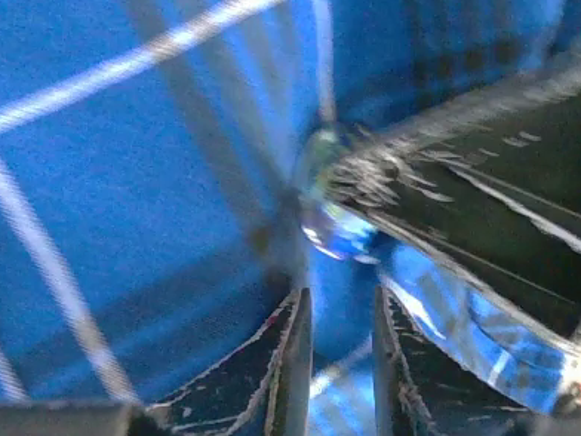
Operator: Seen from the camera, which is farther off, the spot at pixel (519, 294) or the brooch at (328, 226)?
Robot: the brooch at (328, 226)
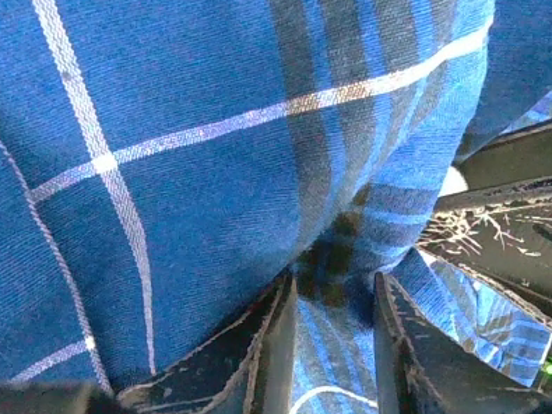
Operator: Seen from the camera, which is farther off, the spot at pixel (21, 378) or the spot at pixel (502, 38)?
Robot: the spot at pixel (502, 38)
